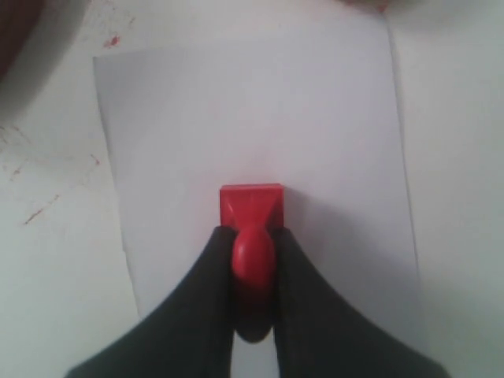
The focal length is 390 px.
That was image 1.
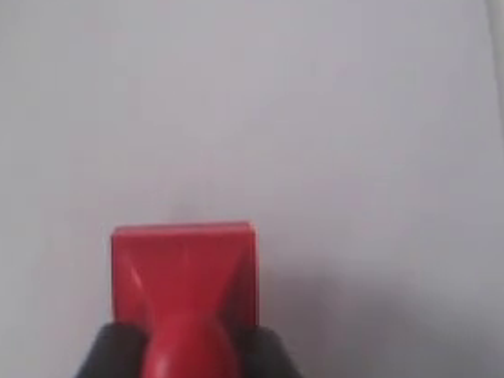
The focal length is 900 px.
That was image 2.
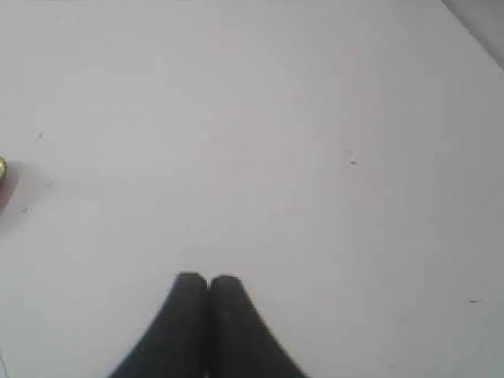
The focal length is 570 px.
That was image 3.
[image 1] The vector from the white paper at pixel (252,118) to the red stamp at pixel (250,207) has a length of 34 mm.
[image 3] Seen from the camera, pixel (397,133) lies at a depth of 452 mm.
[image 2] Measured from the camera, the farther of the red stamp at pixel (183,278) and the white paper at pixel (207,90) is the white paper.
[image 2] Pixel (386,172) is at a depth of 162 mm.
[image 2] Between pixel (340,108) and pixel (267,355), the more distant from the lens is pixel (340,108).
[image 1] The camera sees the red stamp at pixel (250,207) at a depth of 117 mm.
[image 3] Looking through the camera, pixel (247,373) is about 76 mm away.
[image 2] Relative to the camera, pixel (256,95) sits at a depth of 161 mm.
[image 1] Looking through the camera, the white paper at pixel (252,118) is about 135 mm away.
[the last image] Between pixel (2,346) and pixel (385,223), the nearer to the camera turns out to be pixel (2,346).
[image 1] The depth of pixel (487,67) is 128 mm.
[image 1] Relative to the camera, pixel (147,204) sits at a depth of 138 mm.
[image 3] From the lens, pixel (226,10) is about 653 mm away.
